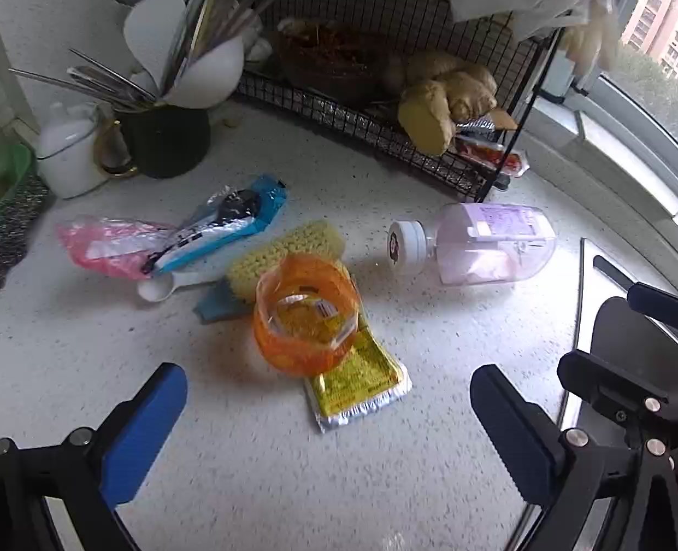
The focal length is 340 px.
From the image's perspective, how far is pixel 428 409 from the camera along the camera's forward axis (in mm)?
192

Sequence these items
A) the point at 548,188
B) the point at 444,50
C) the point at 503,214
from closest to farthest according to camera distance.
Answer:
1. the point at 503,214
2. the point at 444,50
3. the point at 548,188

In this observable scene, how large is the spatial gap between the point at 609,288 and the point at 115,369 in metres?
0.445

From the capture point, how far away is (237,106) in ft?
1.005

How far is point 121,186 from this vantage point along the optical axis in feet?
0.791

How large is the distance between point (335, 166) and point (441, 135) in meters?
0.100

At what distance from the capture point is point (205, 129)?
252mm

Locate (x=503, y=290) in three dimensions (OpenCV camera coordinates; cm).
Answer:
(13.3, 1.3, 24.2)

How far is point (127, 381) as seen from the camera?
0.567 ft

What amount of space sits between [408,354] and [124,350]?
0.624 feet

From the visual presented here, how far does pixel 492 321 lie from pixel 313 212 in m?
0.161

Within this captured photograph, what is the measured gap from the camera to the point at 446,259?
227 millimetres

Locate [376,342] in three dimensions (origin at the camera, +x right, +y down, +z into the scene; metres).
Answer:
(0.025, 0.043, 0.210)

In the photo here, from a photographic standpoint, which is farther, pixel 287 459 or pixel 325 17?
pixel 325 17

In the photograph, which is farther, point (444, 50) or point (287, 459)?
point (444, 50)

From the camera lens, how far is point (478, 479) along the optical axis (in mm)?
171

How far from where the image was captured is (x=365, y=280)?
0.231 m

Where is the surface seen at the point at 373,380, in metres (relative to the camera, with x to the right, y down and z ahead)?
(0.022, 0.066, 0.199)

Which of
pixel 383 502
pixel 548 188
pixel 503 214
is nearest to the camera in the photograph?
pixel 383 502

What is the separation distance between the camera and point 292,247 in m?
0.226

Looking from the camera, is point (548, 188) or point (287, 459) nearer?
point (287, 459)

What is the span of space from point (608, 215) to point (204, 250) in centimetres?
42.7

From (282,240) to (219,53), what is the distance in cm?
13.2
